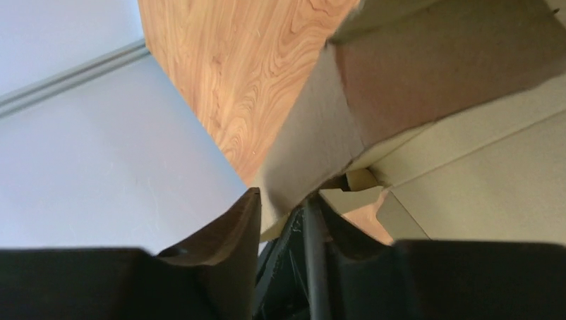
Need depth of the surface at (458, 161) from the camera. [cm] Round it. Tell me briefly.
The surface at (458, 161) appears at a camera distance of 21 cm.
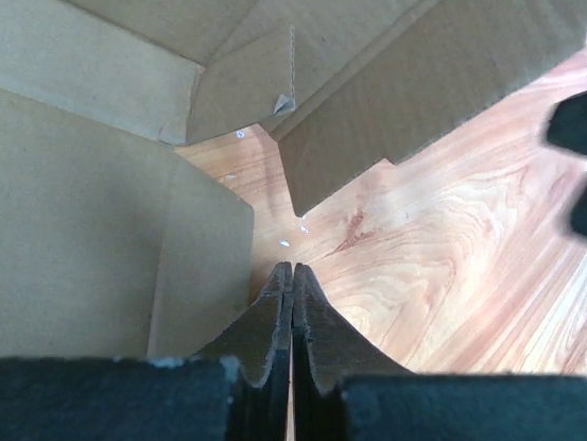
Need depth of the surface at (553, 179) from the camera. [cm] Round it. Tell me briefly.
The surface at (553, 179) appears at a camera distance of 33 cm.
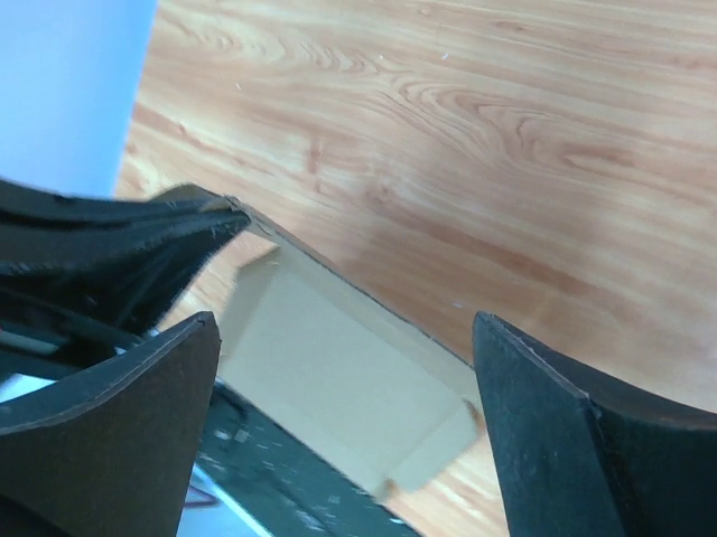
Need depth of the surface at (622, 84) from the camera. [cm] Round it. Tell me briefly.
The surface at (622, 84) appears at a camera distance of 35 cm.
